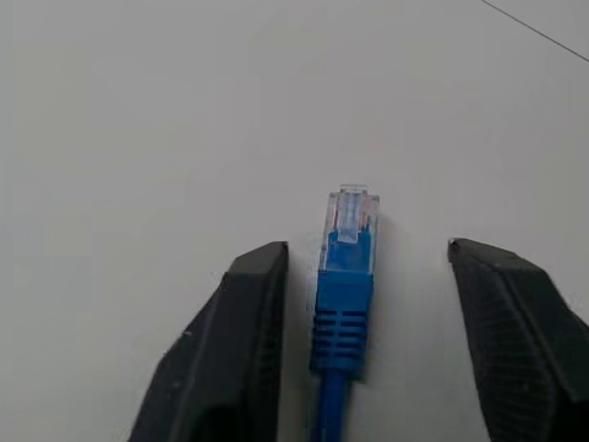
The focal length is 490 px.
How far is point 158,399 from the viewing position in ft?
0.21

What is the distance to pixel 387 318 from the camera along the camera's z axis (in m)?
0.10

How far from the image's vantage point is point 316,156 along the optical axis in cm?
12.1

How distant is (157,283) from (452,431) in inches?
2.48

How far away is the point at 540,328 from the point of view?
6.3 centimetres

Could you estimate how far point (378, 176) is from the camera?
0.385 feet

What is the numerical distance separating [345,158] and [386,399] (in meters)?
0.06

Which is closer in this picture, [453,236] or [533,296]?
[533,296]

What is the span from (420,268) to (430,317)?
0.037 ft

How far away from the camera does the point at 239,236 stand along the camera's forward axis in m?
0.11

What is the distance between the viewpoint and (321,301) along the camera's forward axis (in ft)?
0.34

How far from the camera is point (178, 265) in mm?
103

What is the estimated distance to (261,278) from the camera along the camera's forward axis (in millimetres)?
77

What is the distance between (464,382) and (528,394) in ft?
0.09

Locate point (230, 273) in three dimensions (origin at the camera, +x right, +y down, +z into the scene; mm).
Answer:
(-10, 9, 80)

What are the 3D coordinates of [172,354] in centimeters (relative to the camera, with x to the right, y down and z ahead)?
(-1.7, 1.9, 6.9)

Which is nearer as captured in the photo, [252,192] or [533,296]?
[533,296]

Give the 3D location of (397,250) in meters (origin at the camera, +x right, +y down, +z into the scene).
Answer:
(0.023, 0.006, 0.105)

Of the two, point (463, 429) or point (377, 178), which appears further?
point (377, 178)

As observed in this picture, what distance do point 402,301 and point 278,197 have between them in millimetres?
37
